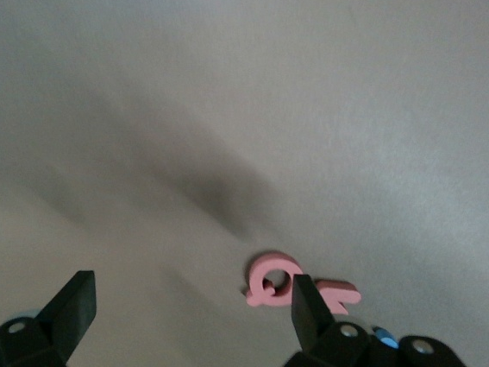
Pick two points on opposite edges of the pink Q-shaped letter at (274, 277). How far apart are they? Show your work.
Actual size ≈ 3.4 cm
Edge pixels: (271, 306), (278, 253)
Size in pixels = √((278 - 271)² + (306 - 253)²) = 53 px
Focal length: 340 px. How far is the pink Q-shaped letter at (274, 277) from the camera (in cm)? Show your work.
Depth = focal length × actual size / size in pixels = 340 × 3.4 / 53 = 21.8 cm
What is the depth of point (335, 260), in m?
0.201
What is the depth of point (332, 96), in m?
0.178
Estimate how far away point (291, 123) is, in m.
0.183
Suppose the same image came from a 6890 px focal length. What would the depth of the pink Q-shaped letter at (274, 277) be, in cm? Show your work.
Depth = focal length × actual size / size in pixels = 6890 × 3.4 / 53 = 442.0 cm
